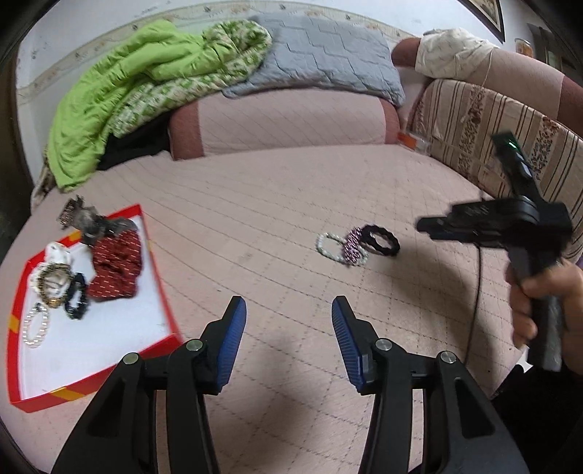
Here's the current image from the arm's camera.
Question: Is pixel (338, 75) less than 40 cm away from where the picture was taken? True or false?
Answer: False.

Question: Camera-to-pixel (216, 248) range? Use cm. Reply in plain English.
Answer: From where the picture was taken, pixel (216, 248) is about 27.2 cm away.

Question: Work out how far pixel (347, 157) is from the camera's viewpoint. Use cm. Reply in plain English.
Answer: From where the picture was taken, pixel (347, 157) is about 55.3 cm away.

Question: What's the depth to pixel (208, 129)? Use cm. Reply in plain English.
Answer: Pixel (208, 129) lies at roughly 54.6 cm from the camera.

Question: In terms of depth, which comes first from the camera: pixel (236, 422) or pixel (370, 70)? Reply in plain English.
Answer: Measured from the camera, the closer of pixel (236, 422) and pixel (370, 70) is pixel (236, 422).

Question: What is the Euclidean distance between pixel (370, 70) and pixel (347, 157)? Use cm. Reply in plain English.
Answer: The Euclidean distance from pixel (370, 70) to pixel (347, 157) measures 42.2 cm.

